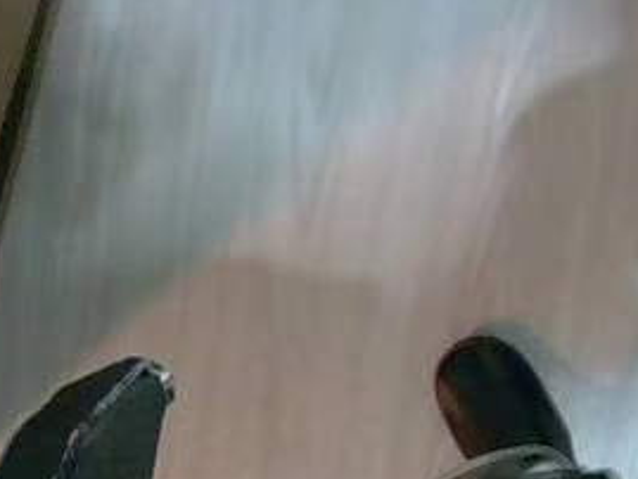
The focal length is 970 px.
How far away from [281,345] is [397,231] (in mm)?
107

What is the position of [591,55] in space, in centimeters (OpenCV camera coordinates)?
(17.0, -11.4, 59.6)

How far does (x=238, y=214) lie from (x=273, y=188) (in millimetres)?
29

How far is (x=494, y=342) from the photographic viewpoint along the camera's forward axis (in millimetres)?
597

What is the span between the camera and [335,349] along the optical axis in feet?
2.064

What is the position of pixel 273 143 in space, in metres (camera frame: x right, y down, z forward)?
(-0.028, -0.060, 0.621)

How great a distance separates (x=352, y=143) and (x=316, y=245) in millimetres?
69

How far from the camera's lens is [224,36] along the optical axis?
61.7 cm

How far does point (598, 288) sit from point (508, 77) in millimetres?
145

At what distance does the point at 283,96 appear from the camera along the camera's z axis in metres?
0.617

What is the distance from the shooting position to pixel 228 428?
64.2 centimetres

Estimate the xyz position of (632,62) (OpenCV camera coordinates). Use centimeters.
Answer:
(19.5, -11.0, 59.4)

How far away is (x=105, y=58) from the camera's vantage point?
622mm

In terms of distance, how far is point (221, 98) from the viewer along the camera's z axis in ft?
2.040

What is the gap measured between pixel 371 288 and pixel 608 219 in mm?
157

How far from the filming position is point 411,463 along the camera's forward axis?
0.633 metres

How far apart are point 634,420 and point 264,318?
25.0 centimetres

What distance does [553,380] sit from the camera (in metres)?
0.615
